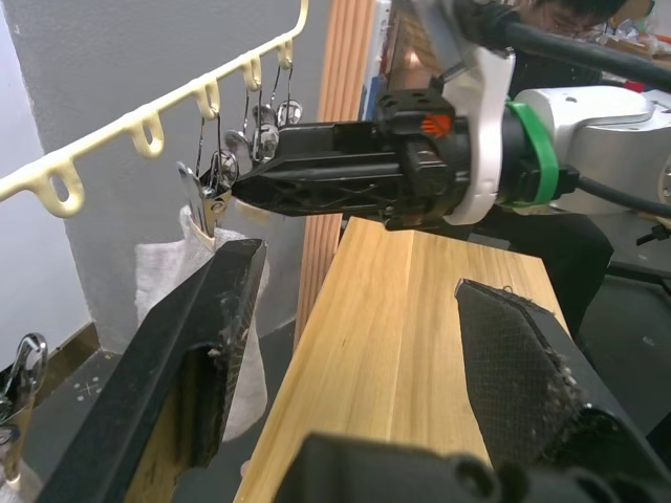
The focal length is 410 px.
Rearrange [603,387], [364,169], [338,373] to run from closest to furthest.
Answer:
[603,387] < [364,169] < [338,373]

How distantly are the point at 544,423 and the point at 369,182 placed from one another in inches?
4.44

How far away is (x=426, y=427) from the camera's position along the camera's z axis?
35.6 cm

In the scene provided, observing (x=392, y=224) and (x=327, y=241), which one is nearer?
(x=392, y=224)

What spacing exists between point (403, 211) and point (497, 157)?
0.044 m

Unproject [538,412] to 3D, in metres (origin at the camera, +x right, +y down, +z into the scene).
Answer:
(0.033, 0.026, 0.067)

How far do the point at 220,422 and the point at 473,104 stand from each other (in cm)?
14.7

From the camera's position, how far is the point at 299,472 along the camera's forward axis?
0.049 m

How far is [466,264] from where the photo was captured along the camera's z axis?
56.9 centimetres

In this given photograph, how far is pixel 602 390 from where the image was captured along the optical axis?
6.2 centimetres

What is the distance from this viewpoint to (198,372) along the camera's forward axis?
63 mm

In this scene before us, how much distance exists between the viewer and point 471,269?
55.8 centimetres

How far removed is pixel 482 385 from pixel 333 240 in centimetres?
46.8

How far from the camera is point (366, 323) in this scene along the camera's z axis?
478mm

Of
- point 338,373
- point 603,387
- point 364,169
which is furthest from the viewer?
point 338,373

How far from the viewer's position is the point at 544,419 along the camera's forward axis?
6.5 cm

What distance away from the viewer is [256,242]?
0.091 meters

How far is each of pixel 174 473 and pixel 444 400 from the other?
35.6cm

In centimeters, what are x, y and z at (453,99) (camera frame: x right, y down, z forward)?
(4.9, -6.3, 16.8)

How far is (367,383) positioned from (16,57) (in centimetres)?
87.5

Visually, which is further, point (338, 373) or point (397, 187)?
point (338, 373)

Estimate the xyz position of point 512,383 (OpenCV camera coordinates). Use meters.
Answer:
(0.032, 0.024, 0.075)

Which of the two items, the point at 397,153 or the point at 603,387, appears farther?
the point at 397,153
